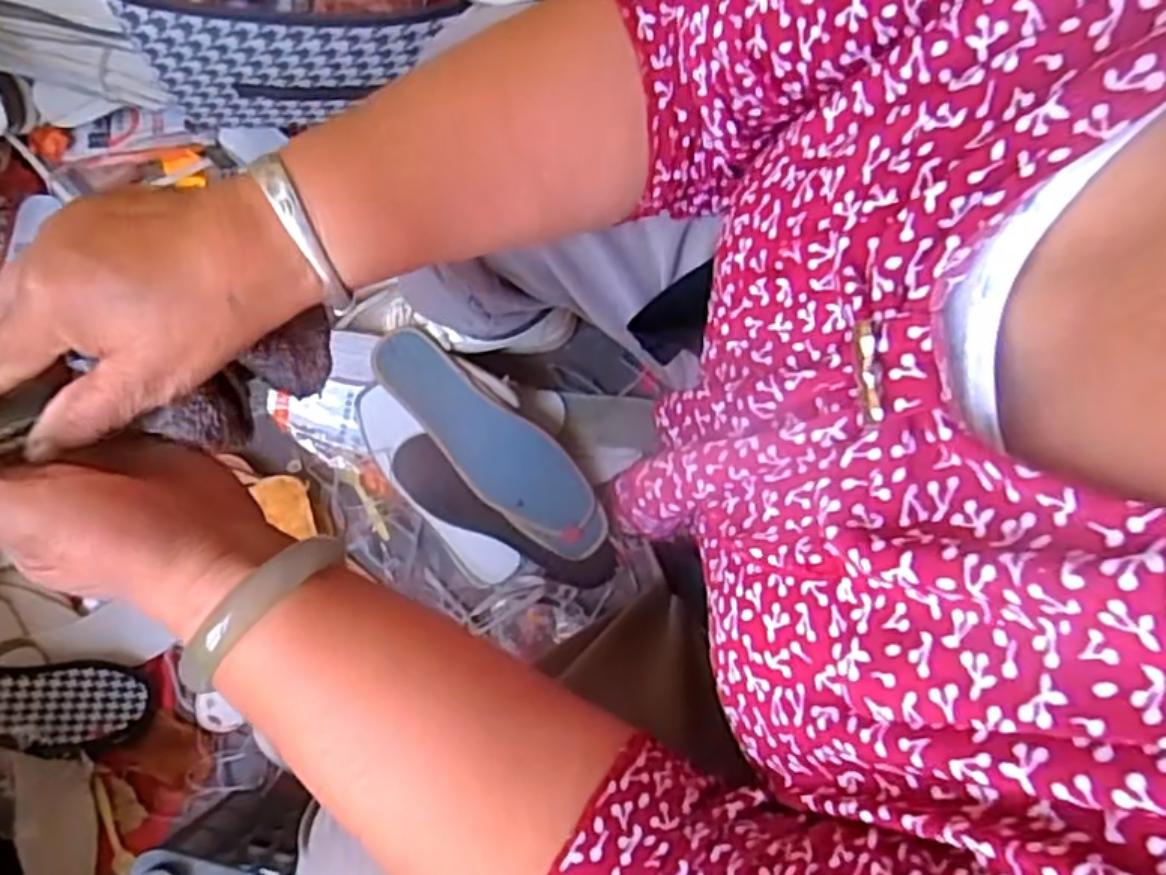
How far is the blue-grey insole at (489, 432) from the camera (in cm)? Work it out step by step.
Opposite edges: (374, 350), (607, 543)
Real size ≈ 28.3 cm
Apparent size = √((607 - 374)² + (543 - 350)²) = 303 px
Focal length ≈ 850 px
Distance = focal length · real size / apparent size = 850 · 28.3 / 303 = 79.4 cm
